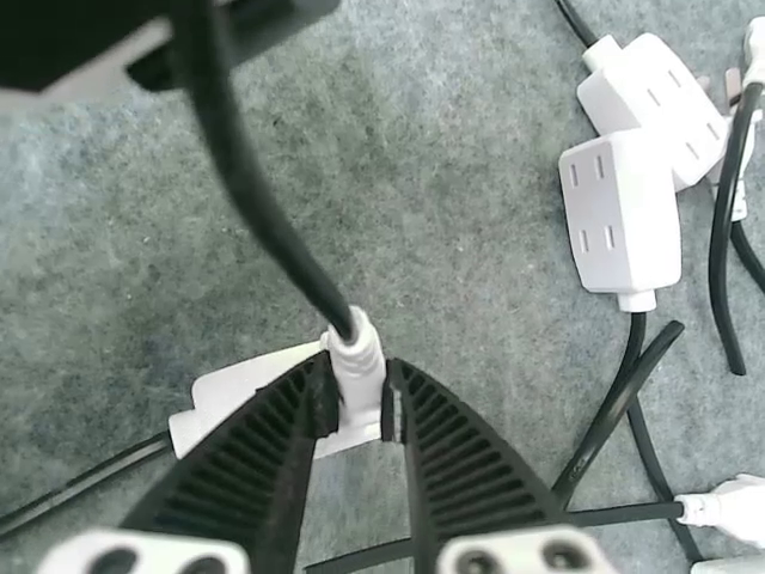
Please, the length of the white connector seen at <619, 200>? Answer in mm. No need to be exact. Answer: Around 57 mm, longest side.
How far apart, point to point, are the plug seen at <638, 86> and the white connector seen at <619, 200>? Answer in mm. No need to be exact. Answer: Somewhere around 43 mm.
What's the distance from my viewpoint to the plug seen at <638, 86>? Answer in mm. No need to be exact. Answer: Somewhere near 175 mm.
